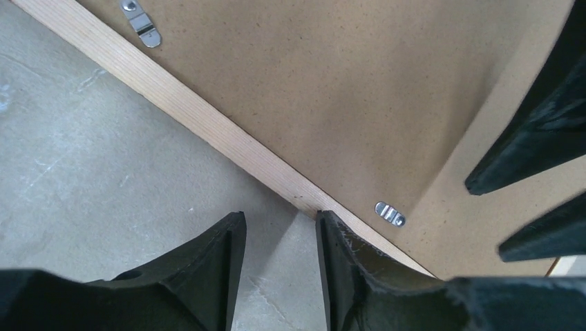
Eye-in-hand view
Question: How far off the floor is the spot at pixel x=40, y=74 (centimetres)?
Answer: 0.0 centimetres

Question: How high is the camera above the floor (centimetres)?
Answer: 15.3 centimetres

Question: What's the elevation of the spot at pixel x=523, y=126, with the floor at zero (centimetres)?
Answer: 5.4 centimetres

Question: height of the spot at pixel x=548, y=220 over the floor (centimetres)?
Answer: 7.0 centimetres

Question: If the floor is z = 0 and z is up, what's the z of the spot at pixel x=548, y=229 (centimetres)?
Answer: 7.1 centimetres

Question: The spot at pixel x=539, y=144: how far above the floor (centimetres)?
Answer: 5.2 centimetres

